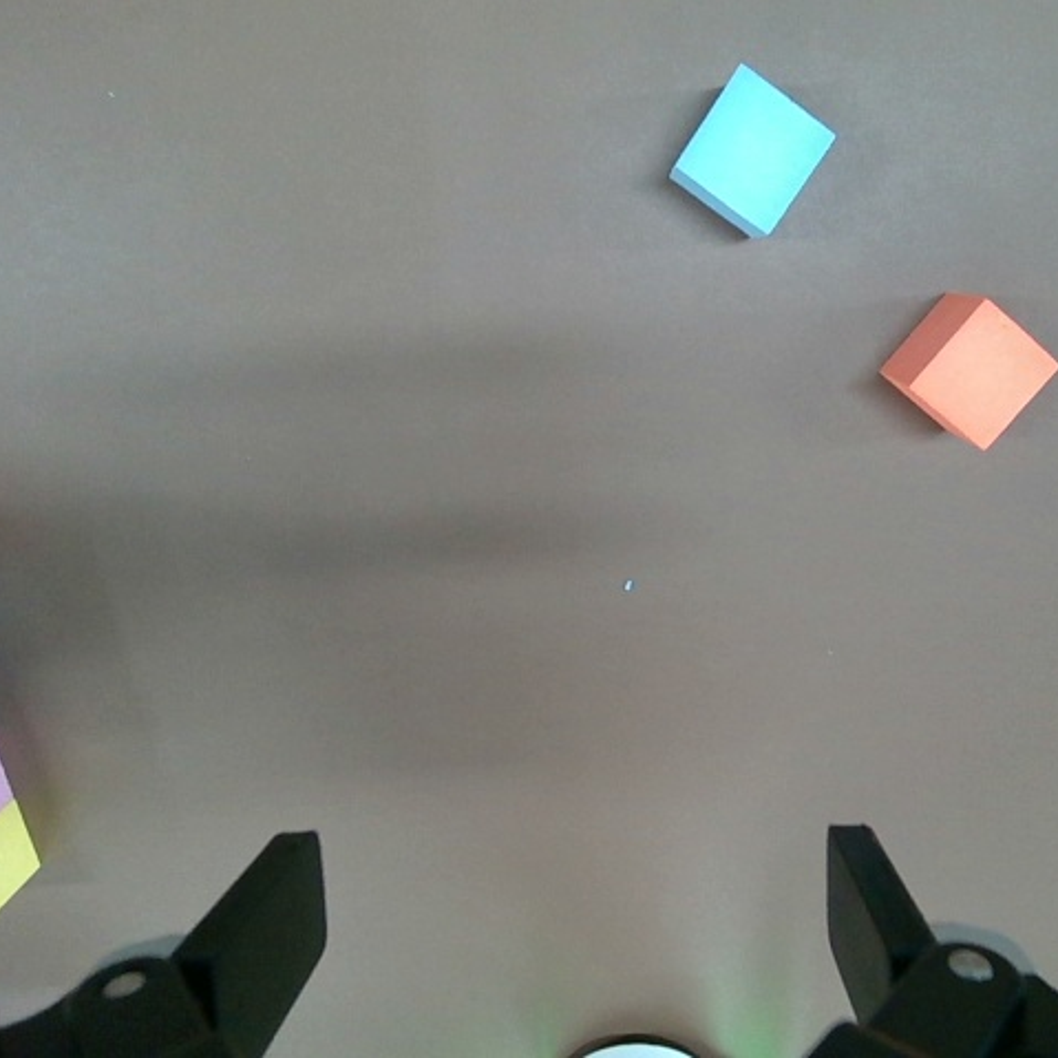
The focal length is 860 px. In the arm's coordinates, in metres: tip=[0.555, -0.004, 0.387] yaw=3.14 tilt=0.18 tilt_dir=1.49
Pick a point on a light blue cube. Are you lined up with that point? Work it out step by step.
Light blue cube: pixel (747, 162)
Spot straight below the gripper: (616, 444)
Error right in the image ≈ 0.071 m
Error up in the image ≈ 0.157 m
Image right, in the arm's axes = (cos(yaw), sin(yaw)) = (cos(3.14), sin(3.14)) = (-1.000, 0.002)
Image up, in the arm's axes = (-sin(yaw), cos(yaw)) = (-0.002, -1.000)
Move = error right × image right + error up × image up = 0.071 × (-1.000, 0.002) + 0.157 × (-0.002, -1.000) = (-0.071, -0.157) m
Goal = tip + move = (0.555, -0.004) + (-0.071, -0.157) = (0.484, -0.161) m
Distance to move = √((-0.071)² + (-0.157)²) = 0.172 m
Lined up (within 0.02 m)? 0.172 ≥ 0.02, so no
